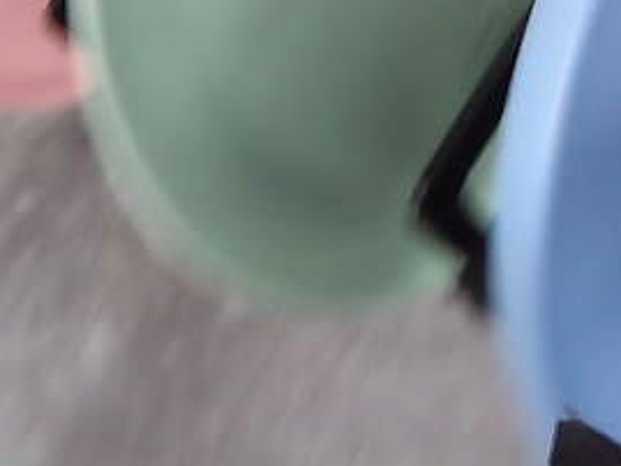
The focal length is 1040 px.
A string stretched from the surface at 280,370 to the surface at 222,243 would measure 10.2 cm.
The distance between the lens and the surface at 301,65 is 30.2 cm.
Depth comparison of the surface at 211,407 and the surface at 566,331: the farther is the surface at 211,407.
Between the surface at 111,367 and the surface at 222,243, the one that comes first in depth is the surface at 222,243.
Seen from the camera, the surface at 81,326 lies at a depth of 41.9 cm.
